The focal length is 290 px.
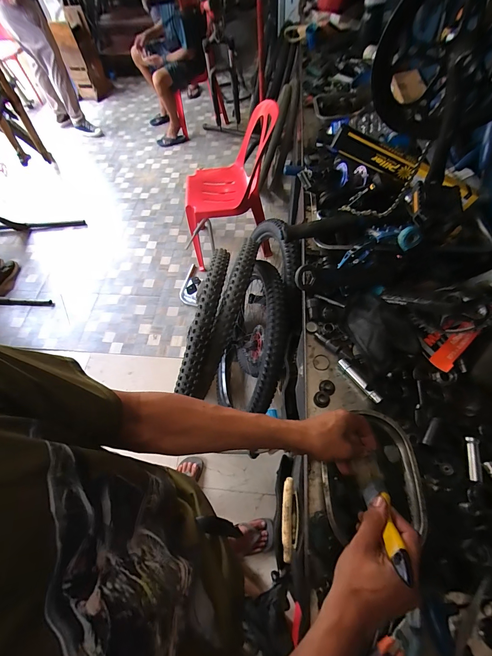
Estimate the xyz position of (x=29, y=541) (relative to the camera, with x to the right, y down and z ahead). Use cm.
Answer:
(-13.1, 12.9, 17.7)

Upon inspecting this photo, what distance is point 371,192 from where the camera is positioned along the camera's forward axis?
673 mm

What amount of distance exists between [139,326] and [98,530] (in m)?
1.573

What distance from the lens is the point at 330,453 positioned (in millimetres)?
408

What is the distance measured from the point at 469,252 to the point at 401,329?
0.733 ft

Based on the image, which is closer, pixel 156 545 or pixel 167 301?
pixel 156 545

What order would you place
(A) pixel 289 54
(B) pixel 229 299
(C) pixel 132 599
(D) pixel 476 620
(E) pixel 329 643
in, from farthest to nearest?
(A) pixel 289 54 > (B) pixel 229 299 > (D) pixel 476 620 > (E) pixel 329 643 > (C) pixel 132 599

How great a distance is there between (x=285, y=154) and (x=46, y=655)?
8.757 feet

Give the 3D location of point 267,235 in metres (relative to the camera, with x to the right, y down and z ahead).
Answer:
(0.094, -0.404, 1.283)

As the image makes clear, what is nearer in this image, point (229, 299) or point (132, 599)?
point (132, 599)

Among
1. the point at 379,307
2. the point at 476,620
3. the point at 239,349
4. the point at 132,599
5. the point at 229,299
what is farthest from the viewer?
the point at 239,349

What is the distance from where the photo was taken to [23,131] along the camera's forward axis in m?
2.078

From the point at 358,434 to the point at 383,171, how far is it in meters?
0.578

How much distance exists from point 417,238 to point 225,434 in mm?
531

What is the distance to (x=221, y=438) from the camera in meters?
0.407

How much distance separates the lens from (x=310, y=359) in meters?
0.627

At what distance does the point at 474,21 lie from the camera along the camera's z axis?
0.353 metres

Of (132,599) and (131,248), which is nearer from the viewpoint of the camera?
(132,599)

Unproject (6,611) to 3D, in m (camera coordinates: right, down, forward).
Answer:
(-0.124, 0.147, 0.151)

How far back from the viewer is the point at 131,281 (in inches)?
75.22

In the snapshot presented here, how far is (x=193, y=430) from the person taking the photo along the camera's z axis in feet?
1.310

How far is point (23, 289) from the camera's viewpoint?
1828mm

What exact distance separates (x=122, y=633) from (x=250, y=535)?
1115mm
